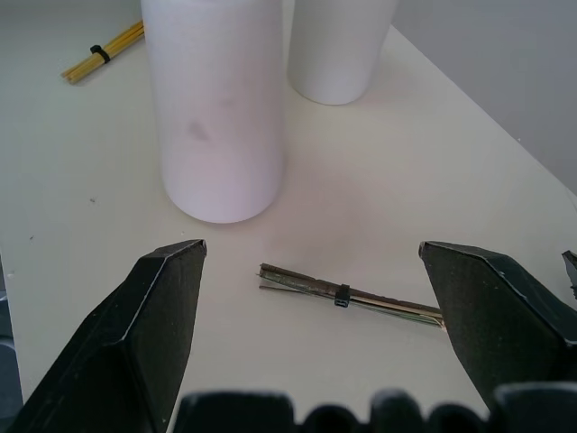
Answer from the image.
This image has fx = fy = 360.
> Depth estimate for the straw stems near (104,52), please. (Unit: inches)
11.9 inches.
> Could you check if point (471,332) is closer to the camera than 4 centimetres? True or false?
False.
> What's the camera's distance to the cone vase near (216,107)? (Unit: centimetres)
Somewhere near 16.1 centimetres.
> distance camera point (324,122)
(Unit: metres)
It's about 0.312 metres away.
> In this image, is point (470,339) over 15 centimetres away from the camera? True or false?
False.
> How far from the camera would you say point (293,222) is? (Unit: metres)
Roughly 0.248 metres from the viewpoint.
